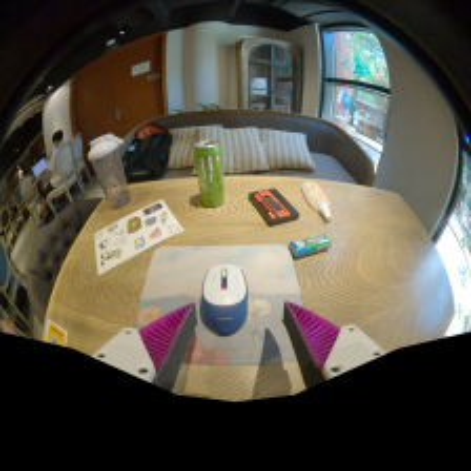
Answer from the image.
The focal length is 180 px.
| the mouse width | 2.3 inches |
| closest between the green can located at x=209, y=154 and the mouse | the mouse |
